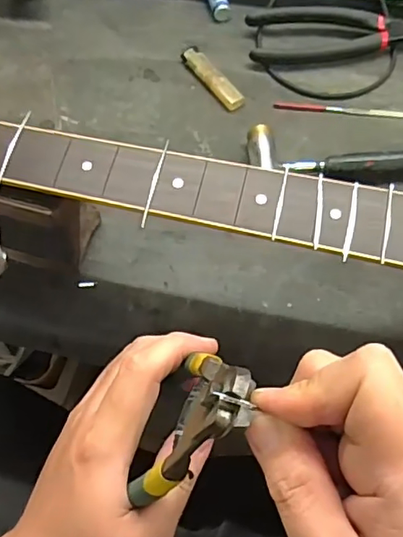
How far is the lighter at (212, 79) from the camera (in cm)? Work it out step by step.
Endpoints: (185, 49), (239, 108)
Real size ≈ 7.6 cm
Apparent size = sqrt((239 - 185)^2 + (108 - 49)^2) = 80 px
Focal length ≈ 530 px
Depth = focal length * real size / apparent size = 530 * 7.6 / 80 = 50.4 cm
